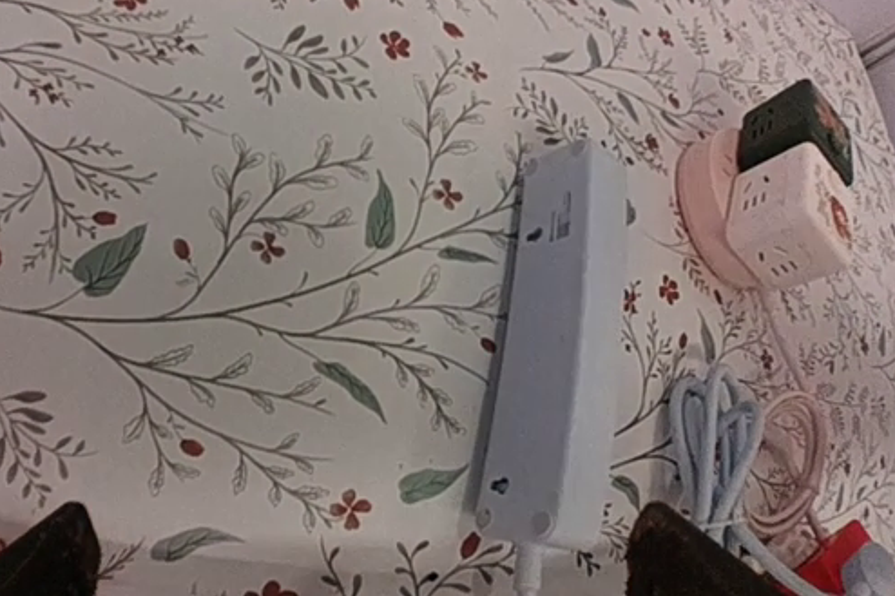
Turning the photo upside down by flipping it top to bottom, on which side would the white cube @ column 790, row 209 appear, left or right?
Right.
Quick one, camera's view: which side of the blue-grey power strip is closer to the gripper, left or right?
Left.
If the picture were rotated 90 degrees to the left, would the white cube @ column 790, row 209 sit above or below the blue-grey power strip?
Above.
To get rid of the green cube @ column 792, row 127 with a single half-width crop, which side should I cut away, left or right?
Right.
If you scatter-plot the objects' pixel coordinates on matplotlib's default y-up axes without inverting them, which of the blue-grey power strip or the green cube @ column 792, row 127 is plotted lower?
The green cube.
